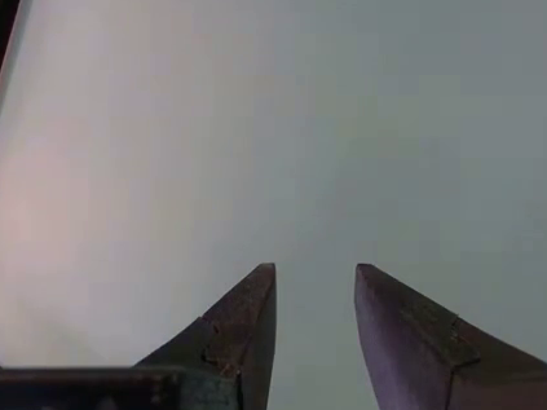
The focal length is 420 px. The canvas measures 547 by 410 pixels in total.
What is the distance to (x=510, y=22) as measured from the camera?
7.74 inches

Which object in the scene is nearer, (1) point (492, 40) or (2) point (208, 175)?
(1) point (492, 40)

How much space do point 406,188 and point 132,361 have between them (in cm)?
22.5

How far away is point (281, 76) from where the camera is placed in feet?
0.812

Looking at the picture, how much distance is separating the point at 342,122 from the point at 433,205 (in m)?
0.066

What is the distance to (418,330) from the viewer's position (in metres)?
0.069

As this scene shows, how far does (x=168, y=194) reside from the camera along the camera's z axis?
28.4 cm

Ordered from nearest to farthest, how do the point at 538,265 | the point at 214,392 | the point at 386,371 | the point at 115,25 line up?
the point at 214,392
the point at 386,371
the point at 538,265
the point at 115,25

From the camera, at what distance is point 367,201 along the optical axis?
8.93 inches

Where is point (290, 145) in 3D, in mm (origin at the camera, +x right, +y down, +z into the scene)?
(10, -35, 246)

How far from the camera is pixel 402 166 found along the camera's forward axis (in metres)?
0.219

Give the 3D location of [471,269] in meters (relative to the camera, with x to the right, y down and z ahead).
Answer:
(0.098, 0.032, 0.205)

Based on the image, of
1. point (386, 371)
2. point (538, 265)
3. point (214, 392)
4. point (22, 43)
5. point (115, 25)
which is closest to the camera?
point (214, 392)

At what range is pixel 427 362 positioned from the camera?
63mm

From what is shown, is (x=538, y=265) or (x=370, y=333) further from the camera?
(x=538, y=265)

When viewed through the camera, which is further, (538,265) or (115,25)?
(115,25)

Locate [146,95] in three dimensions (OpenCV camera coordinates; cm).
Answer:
(-8.8, -7.6, 29.1)

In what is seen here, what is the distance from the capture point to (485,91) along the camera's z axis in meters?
0.201

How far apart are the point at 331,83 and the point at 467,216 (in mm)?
102

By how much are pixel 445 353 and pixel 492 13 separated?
19.7cm

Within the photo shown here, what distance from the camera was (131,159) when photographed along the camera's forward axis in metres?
0.298

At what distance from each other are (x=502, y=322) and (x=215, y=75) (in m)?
0.214

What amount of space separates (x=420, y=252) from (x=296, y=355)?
0.094m
